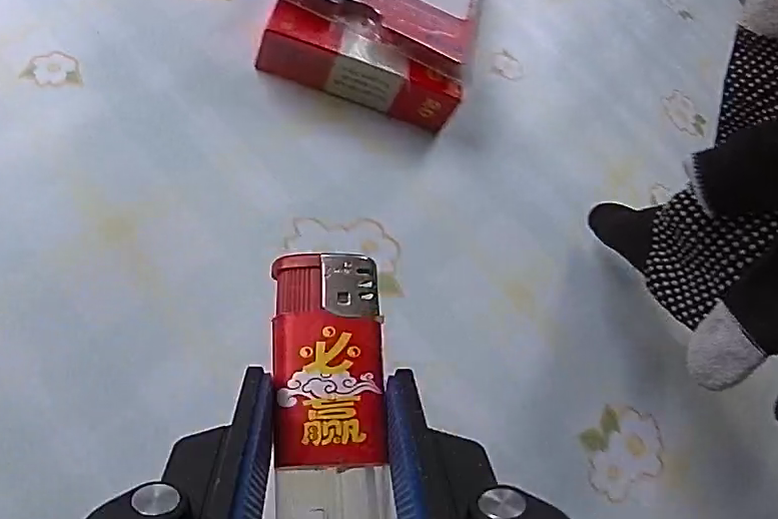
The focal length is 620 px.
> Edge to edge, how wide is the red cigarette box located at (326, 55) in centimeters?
2.8 centimetres
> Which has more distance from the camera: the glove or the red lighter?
the glove
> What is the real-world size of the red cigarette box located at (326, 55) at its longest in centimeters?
8.6 centimetres
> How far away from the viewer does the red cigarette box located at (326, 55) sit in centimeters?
24.4 centimetres
